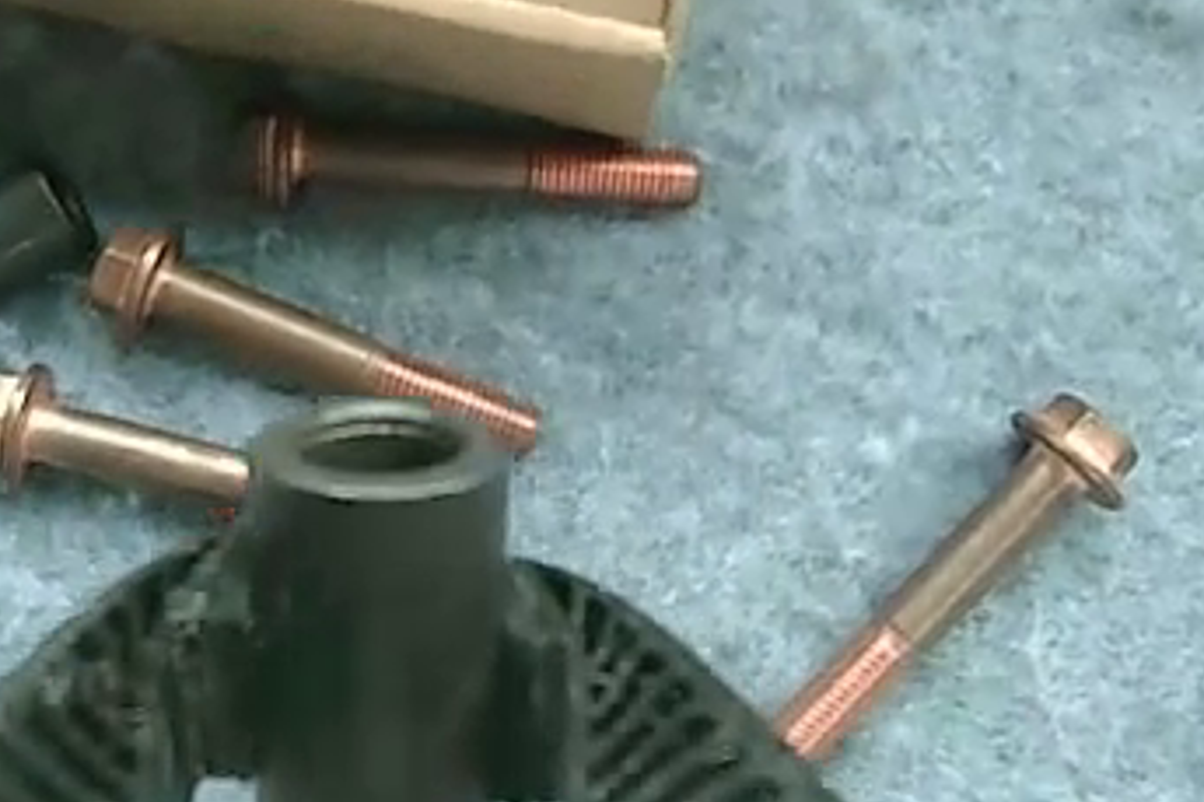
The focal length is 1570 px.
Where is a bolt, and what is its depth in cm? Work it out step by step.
Location: (1072, 460)
Endpoints: (787, 700), (1109, 424)
Size in pixels = sqrt((1109 - 787)^2 + (700 - 424)^2) = 424 px
True size ≈ 6.5 cm
Depth = focal length * true size / size in pixels = 1570 * 6.5 / 424 = 24.1 cm
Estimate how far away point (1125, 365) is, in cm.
25.3
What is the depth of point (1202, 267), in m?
0.25
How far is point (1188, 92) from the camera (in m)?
0.26
